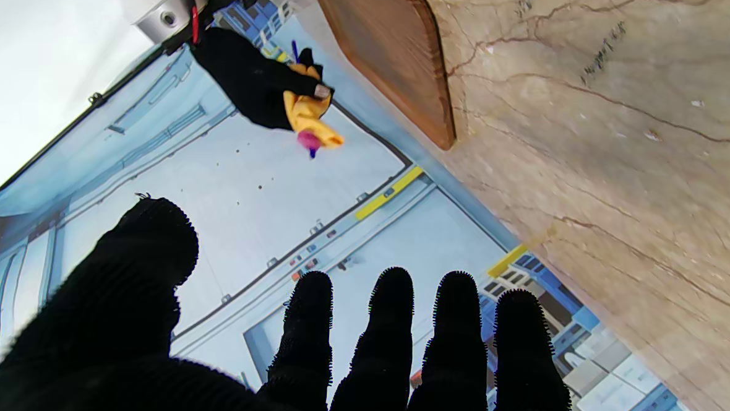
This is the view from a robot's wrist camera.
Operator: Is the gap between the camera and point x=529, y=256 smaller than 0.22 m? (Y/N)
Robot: N.
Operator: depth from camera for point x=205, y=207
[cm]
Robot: The camera is 69.3 cm from point x=205, y=207.
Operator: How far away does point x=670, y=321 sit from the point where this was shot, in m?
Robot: Estimated at 0.269 m.
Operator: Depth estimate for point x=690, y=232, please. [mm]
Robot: 196 mm.
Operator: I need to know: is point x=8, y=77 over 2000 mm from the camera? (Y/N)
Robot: N.
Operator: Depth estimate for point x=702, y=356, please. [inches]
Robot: That's 10.2 in.
